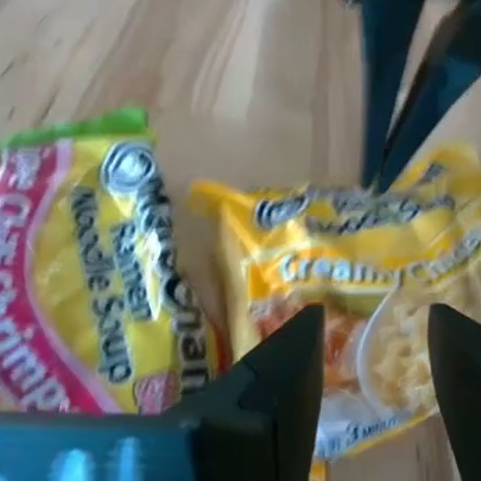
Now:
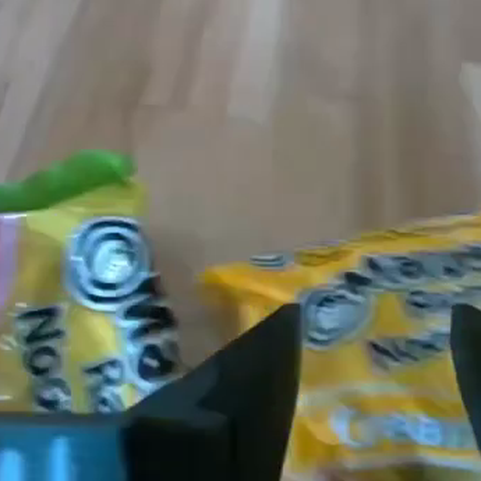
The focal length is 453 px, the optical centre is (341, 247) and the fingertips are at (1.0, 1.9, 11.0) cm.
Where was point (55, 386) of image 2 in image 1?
[90, 235]
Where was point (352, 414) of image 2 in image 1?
[288, 259]
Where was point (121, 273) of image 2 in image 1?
[137, 172]
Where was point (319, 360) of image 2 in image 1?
[269, 234]
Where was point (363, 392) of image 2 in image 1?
[298, 248]
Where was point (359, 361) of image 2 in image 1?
[295, 231]
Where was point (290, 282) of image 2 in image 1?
[255, 196]
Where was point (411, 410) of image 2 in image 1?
[331, 260]
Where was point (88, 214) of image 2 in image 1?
[118, 140]
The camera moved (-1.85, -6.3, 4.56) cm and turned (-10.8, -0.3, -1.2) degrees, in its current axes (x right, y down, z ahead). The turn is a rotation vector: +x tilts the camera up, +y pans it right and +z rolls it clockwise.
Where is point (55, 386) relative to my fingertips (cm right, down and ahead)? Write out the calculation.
In image 1: (90, 235)
Lens distortion: small
With the camera's turn undone = (90, 235) rotated by (10.8, 0.3, 1.2) degrees = (88, 143)
Shift in y = 143 − 386 = -243 px
Pixels from centre = 143 − 247 = -104 px
Depth = (focal length × move down − pixels from centre × move ahead) / shift = (453 × (-6.3) − (-104) × 4.56) / (-243) = (-2853.9 − (-474.24)) / (-243) = -2379.66 / (-243) = 9.8 cm
Right of the camera = (x − centre x) × depth / focal length = (55 − 341) × 9.8 / 453 = -6.2 cm
Down from the camera = (y − centre y) × depth / focal length = (386 − 247) × 9.8 / 453 = 3.0 cm
Offset = (right, down, depth) − fingertips = (-6.2, 3.0, 9.8) − (1.0, 1.9, 11.0) = (-7.2, 1.1, -1.2) cm
Is that point where the fingertips would close? no
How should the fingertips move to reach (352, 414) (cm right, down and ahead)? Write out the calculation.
In image 1: (288, 259)
Lens distortion: small
With the camera's turn undone = (288, 259) rotated by (10.8, 0.3, 1.2) degrees = (290, 172)
Shift in y = 172 − 414 = -242 px
Pixels from centre = 172 − 247 = -75 px
Depth = (focal length × move down − pixels from centre × move ahead) / shift = (453 × (-6.3) − (-75) × 4.56) / (-242) = (-2853.9 − (-342)) / (-242) = -2511.9 / (-242) = 10.4 cm
Right of the camera = (x − centre x) × depth / focal length = (352 − 341) × 10.4 / 453 = 0.3 cm
Down from the camera = (y − centre y) × depth / focal length = (414 − 247) × 10.4 / 453 = 3.8 cm
Offset = (right, down, depth) − fingertips = (0.3, 3.8, 10.4) − (1.0, 1.9, 11.0) = (-0.7, 1.9, -0.6) cm
Is that point where the fingertips would close? maybe
